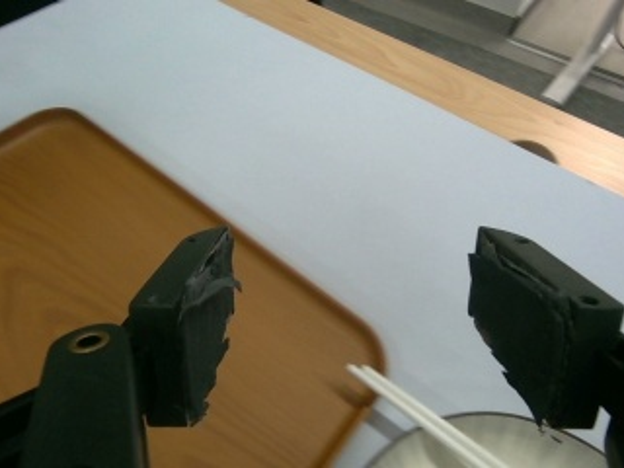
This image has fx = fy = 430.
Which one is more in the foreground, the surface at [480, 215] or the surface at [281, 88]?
surface at [480, 215]
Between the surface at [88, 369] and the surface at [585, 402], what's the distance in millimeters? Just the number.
79
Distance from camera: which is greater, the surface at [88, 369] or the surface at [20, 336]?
surface at [20, 336]
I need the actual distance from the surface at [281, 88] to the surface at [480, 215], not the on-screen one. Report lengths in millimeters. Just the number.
223
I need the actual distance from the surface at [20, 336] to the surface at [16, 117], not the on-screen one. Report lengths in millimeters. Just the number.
230
